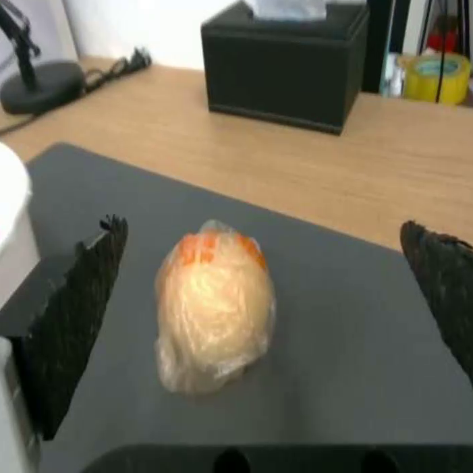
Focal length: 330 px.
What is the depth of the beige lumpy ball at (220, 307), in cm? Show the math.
True size ≈ 8.0 cm
Endpoints: (156, 307), (276, 308)
Apparent size = sqrt((276 - 156)^2 + (308 - 307)^2) = 120 px
Distance from the camera = focal length * true size / apparent size = 330 * 8.0 / 120 = 22.0 cm
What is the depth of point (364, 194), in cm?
34.0
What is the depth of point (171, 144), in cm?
44.5
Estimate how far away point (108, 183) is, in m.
0.395
